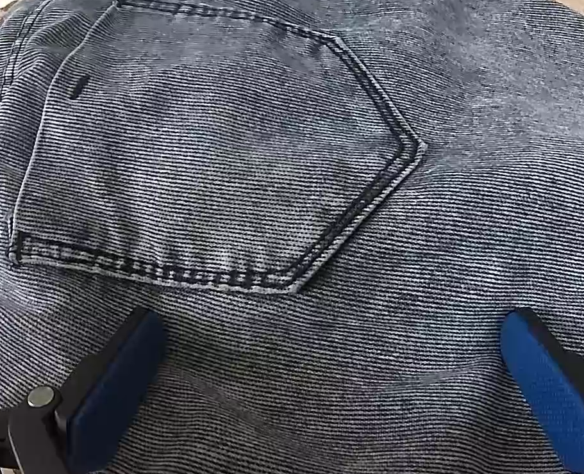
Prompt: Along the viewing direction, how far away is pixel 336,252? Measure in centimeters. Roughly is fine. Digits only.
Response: 11

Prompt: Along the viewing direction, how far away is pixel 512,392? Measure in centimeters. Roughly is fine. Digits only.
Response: 9

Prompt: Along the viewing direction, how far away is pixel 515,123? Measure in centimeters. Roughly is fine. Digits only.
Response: 11

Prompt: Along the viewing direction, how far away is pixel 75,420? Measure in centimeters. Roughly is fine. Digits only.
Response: 7

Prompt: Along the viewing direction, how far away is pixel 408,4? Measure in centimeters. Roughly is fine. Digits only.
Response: 14

